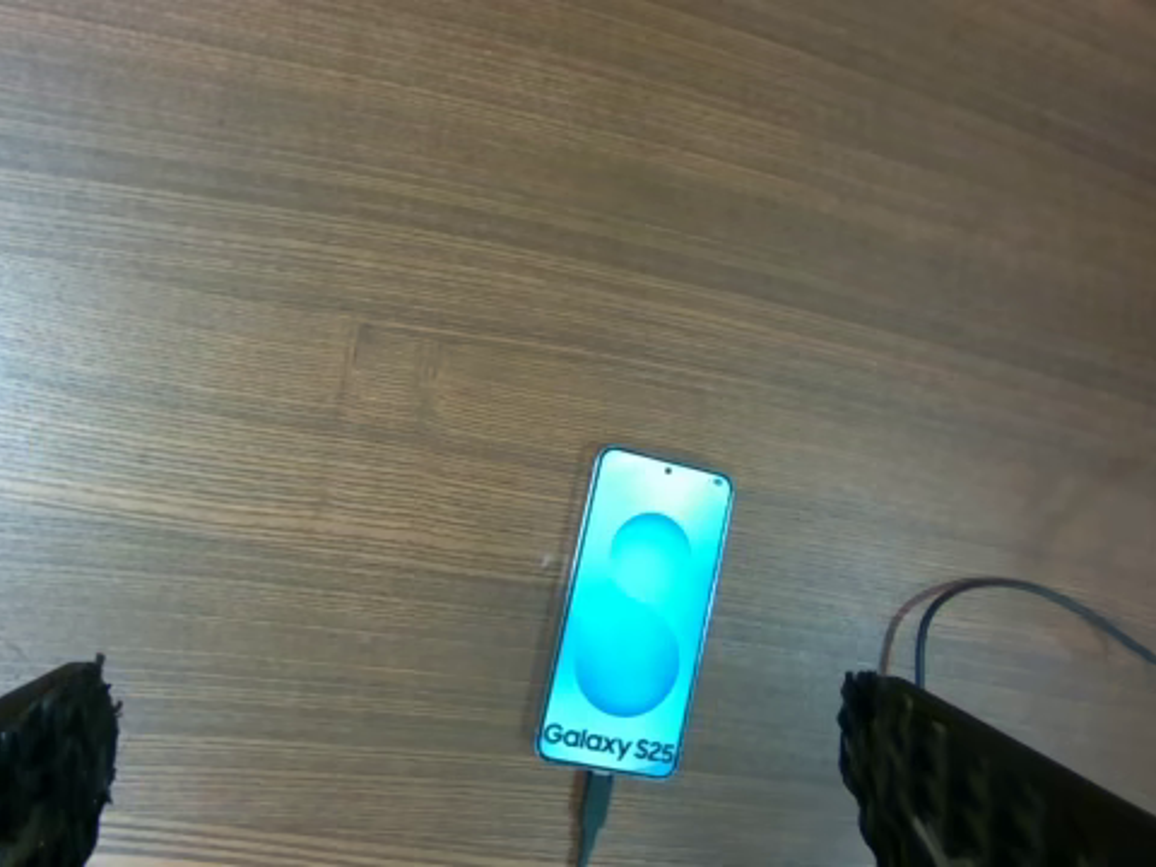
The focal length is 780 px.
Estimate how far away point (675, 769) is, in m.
0.36
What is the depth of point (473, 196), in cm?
36.6
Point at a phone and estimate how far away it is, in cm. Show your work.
Location: (661, 502)
Edges: (603, 769), (668, 460)
Span in pixels = sqrt((668 - 603)**2 + (769 - 460)**2) = 316 px
Real span ~ 14.5 cm
Depth = focal length * real span / span in pixels = 780 * 14.5 / 316 = 35.8 cm
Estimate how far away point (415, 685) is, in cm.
34.8
